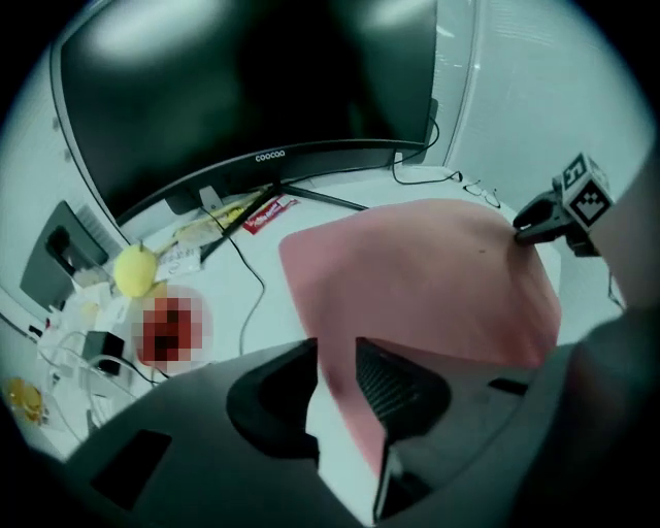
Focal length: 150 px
- distance camera to the surface at (272, 252): 22.7cm.
- the surface at (287, 191) or the surface at (226, 179) nearer camera: The surface at (226, 179).
- depth reading for the surface at (200, 189): 27.3cm.
- the surface at (202, 246) range from camera: 21.8cm.
- the surface at (204, 240) depth: 21.4cm.
- camera depth of the surface at (419, 193): 36.0cm.
